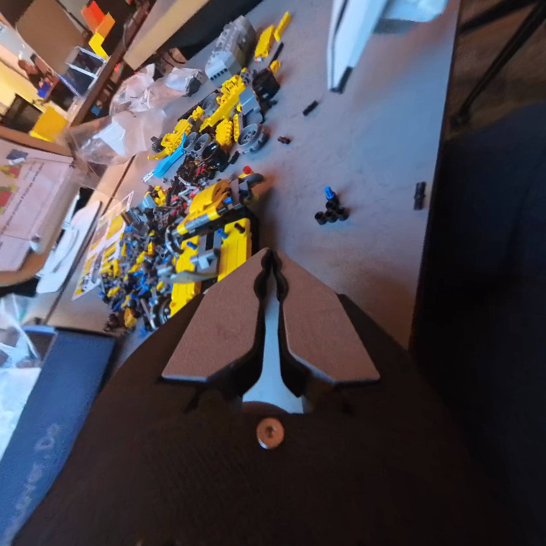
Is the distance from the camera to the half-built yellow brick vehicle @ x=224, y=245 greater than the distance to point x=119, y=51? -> nope
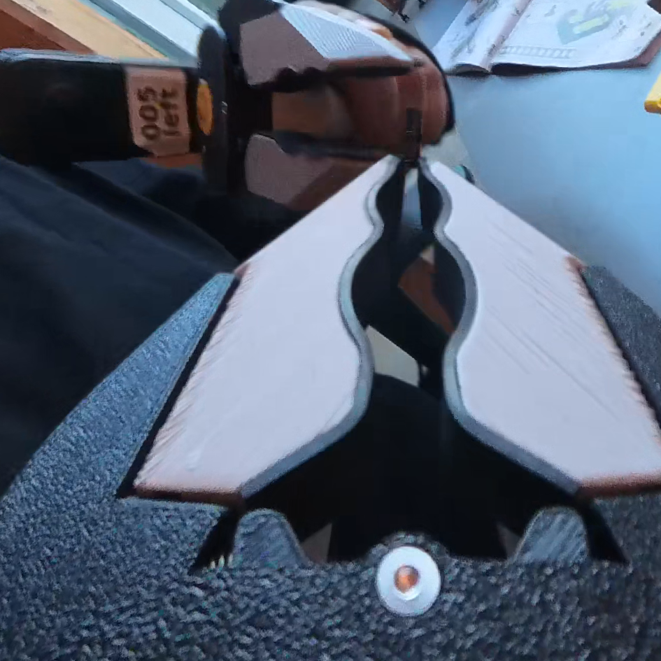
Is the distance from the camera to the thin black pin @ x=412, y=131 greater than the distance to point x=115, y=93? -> nope
